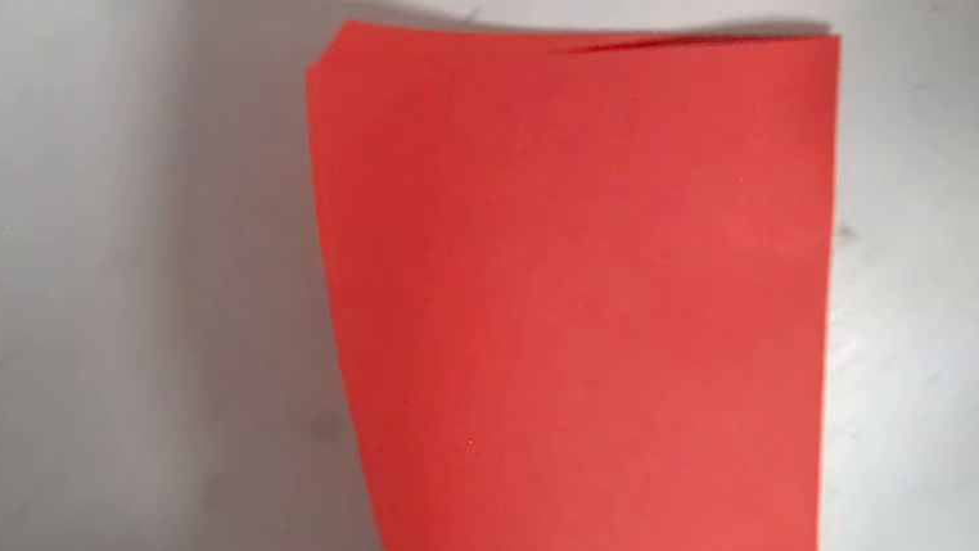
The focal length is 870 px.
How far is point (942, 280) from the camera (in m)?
0.11
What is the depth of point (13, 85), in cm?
8.4
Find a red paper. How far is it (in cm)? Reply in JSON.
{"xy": [567, 147], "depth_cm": 9.4}
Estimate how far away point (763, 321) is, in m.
0.10
